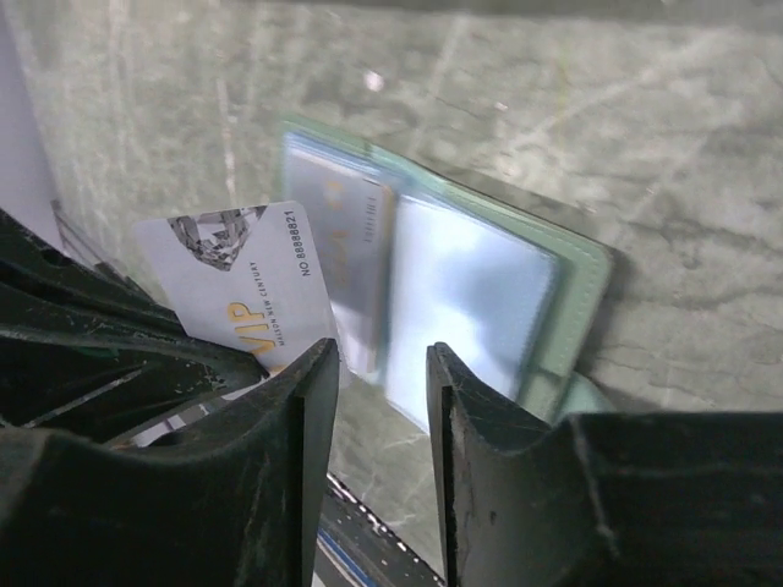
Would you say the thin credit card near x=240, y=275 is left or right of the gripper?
left
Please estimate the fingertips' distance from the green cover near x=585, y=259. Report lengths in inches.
2.5 inches
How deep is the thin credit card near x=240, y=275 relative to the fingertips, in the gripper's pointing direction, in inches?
0.9 inches
